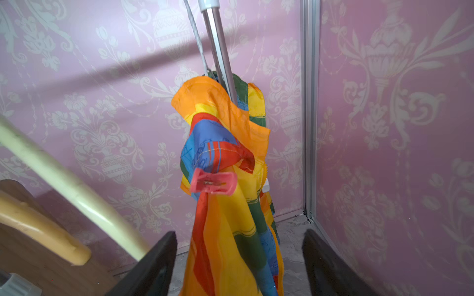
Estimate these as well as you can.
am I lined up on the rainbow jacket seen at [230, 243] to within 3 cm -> no
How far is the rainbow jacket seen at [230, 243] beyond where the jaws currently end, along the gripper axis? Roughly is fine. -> 3 cm
